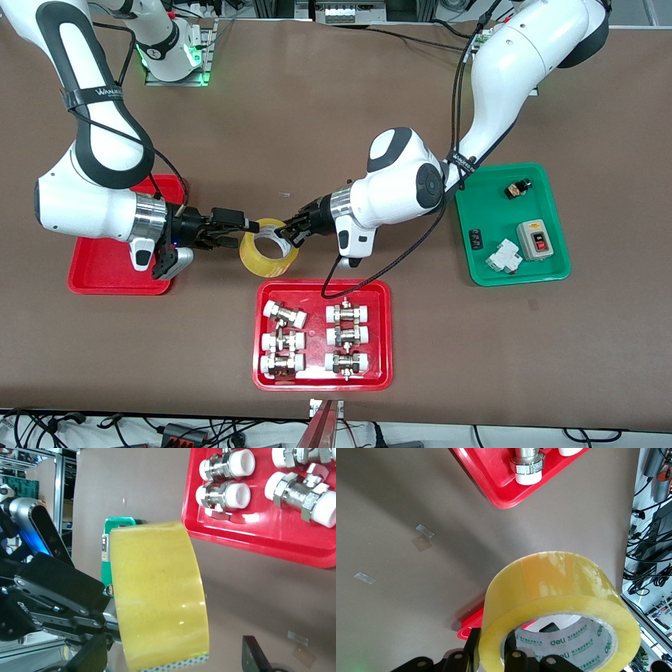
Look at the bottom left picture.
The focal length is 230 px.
[INFO] the roll near (159, 603) grasp width (inches): 2.5
[INFO] longest extent of the roll near (159, 603) (inches): 4.8
[INFO] camera-to-roll near (159, 603) distance (inches): 6.6
